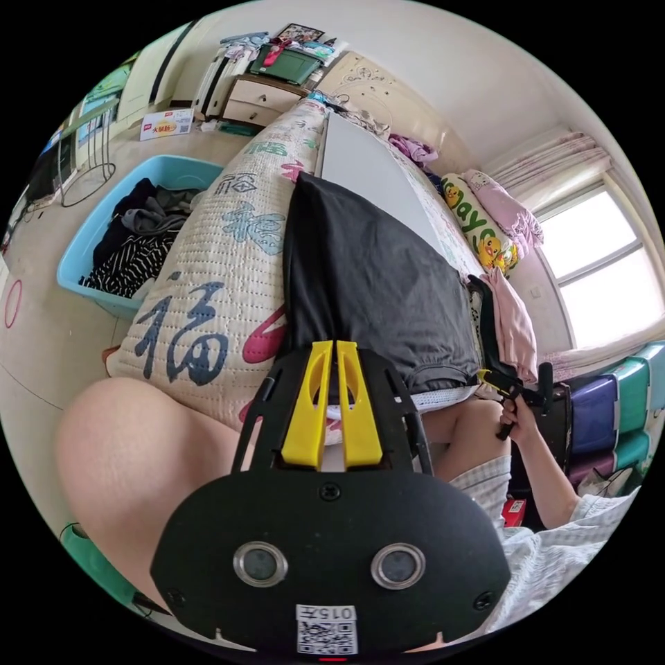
the spot at pixel column 218, row 181 further from lens than the spot at pixel column 211, row 428 Answer: Yes
In this picture, how far from the camera is the spot at pixel column 434, row 297 in centimeters? Answer: 36.1 cm
Depth reading at the spot at pixel column 255, row 366 in centimeters? Answer: 16.3 cm
Say the depth of the spot at pixel column 277, row 202. Give it in centimeters. Answer: 23.6 cm
What's the depth of the spot at pixel column 252, row 503 in this frame in centimeters? Answer: 4.0 cm
is the spot at pixel column 210, row 397 closer than 6.6 cm to the camera Answer: No
For the log: distance between the spot at pixel column 255, row 366 and the spot at pixel column 211, row 428 in centimeters? Answer: 7.1 cm
how far apart the spot at pixel column 277, row 202 and the spot at pixel column 210, row 397
Give it in centimeters. Answer: 26.7 cm
